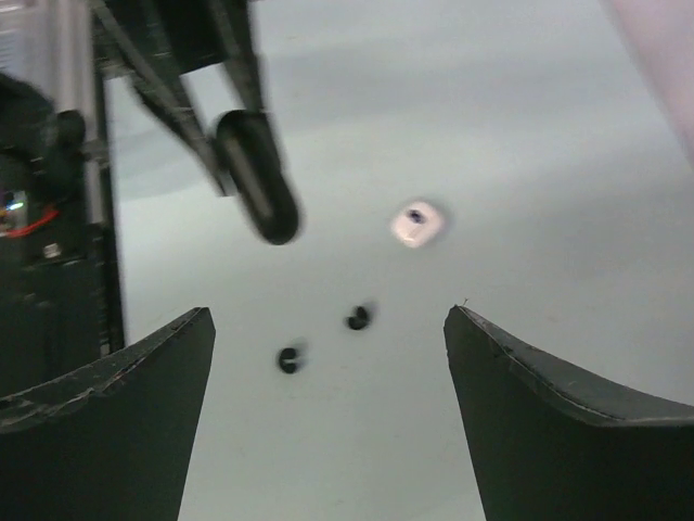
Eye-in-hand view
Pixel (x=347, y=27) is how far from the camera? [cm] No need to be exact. 64 centimeters.
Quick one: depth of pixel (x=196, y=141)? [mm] 217 millimeters.
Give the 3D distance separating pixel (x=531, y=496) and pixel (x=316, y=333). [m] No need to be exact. 0.42 meters.
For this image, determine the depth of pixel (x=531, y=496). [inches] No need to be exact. 3 inches.
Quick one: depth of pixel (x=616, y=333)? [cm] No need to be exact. 51 centimeters.
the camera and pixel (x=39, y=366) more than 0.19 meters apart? Yes.
